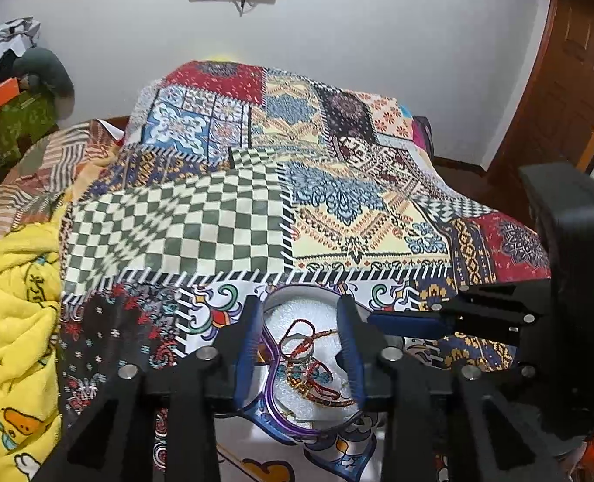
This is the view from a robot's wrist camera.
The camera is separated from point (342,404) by 13.7 cm.
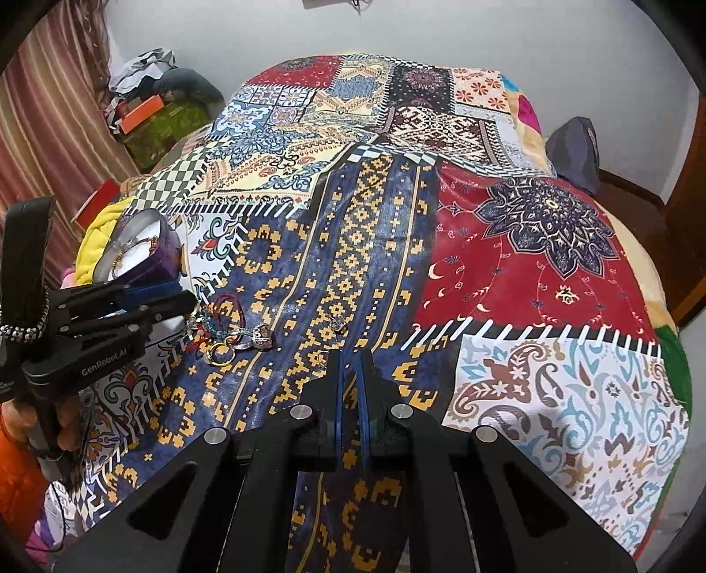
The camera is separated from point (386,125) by 43.4 cm.
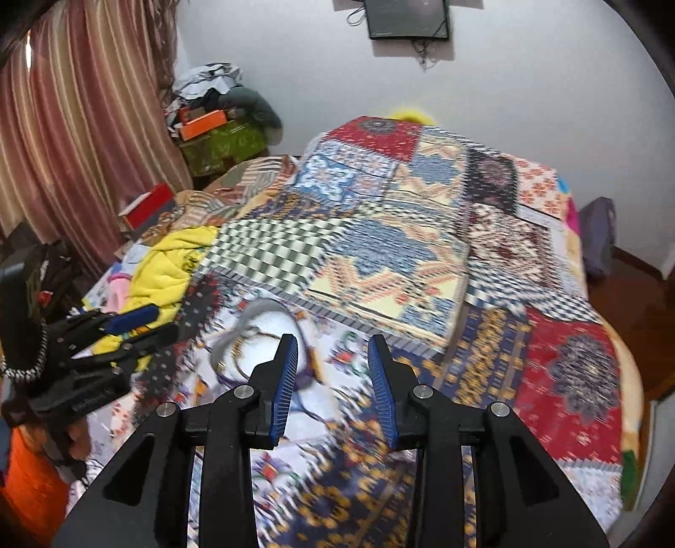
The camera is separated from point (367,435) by 19.8 cm.
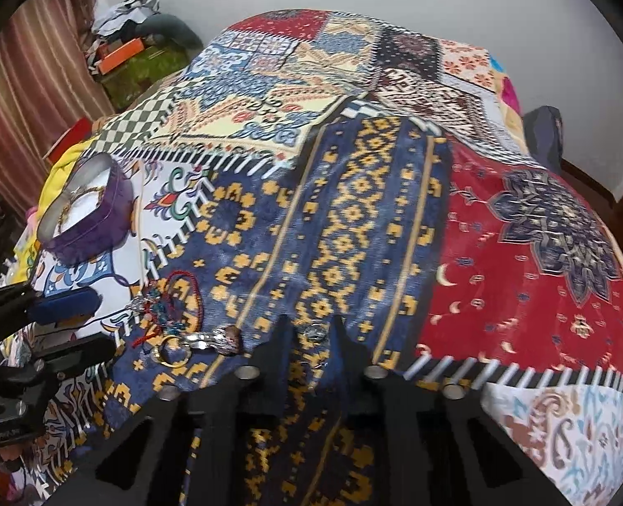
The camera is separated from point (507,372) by 6.4 cm.
